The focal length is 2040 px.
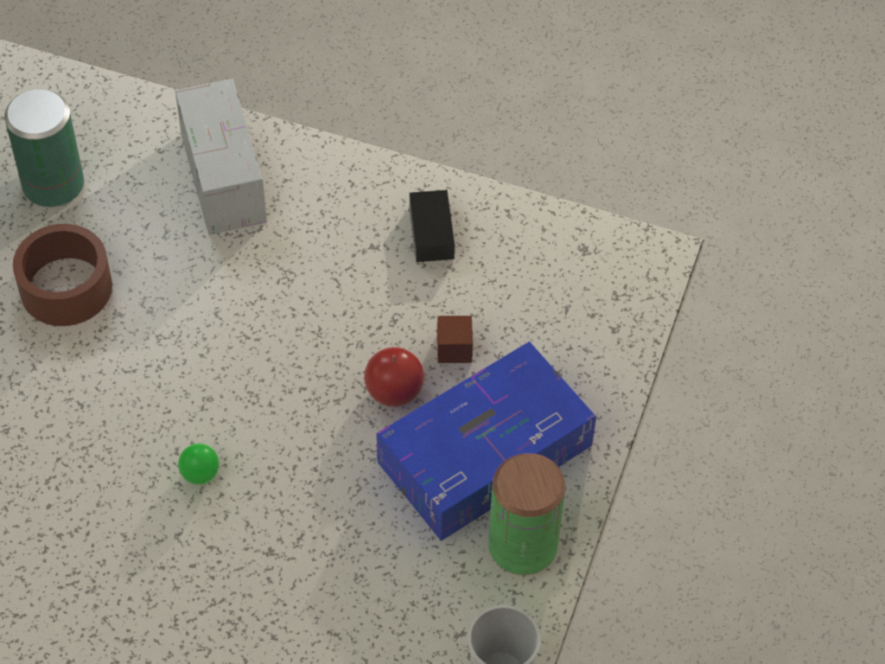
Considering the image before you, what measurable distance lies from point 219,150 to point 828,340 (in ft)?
3.934

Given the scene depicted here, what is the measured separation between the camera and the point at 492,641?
1861 millimetres

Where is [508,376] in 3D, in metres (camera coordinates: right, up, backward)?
(0.064, -0.043, -1.984)

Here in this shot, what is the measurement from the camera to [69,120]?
2.084 metres

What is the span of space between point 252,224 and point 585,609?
0.858 metres

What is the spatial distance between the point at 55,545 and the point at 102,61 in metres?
1.483

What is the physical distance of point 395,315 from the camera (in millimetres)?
2091

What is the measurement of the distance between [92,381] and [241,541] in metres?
0.240

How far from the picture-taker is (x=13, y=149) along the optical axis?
2.099 meters

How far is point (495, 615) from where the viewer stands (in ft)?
6.007

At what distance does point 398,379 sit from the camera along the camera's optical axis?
198.8 centimetres

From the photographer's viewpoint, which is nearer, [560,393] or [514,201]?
[560,393]

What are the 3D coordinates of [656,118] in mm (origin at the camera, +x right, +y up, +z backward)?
(337, 336, -3216)

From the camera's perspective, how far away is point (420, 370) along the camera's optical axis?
200.5 cm

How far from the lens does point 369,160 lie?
7.229ft

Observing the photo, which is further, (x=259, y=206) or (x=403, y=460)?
(x=259, y=206)

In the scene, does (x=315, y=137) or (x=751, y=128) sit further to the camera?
(x=751, y=128)

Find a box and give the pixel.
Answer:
[221, 156]
